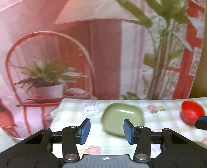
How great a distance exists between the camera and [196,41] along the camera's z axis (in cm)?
36.6

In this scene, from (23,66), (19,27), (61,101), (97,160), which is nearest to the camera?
(97,160)

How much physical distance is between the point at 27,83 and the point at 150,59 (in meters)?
0.511

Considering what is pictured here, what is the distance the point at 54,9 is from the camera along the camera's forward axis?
1.008 ft

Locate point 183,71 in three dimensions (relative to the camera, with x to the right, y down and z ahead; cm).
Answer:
(35.6, -6.3, 44.6)

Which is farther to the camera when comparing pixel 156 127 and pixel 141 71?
pixel 141 71

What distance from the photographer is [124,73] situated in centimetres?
46.9

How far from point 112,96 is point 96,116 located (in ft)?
0.489

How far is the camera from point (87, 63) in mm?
436

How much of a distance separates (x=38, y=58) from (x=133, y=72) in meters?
0.366

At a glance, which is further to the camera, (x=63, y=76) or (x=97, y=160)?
(x=63, y=76)

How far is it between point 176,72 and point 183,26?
201mm

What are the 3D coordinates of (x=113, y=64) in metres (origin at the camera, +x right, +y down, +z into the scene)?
(0.035, -0.073, 0.445)

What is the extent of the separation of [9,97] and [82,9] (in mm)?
506

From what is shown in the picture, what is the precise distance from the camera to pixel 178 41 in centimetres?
38.0

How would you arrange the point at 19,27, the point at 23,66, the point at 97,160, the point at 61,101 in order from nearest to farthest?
the point at 97,160 → the point at 19,27 → the point at 23,66 → the point at 61,101

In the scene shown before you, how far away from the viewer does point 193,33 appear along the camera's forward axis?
35.2 centimetres

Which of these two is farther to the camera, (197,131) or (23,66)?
(23,66)

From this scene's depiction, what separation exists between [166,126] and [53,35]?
0.496 metres

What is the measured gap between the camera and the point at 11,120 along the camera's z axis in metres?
0.513

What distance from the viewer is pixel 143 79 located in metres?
0.486

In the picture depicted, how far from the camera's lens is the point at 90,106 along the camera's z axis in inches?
18.62

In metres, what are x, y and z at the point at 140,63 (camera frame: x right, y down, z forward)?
(0.142, -0.080, 0.445)
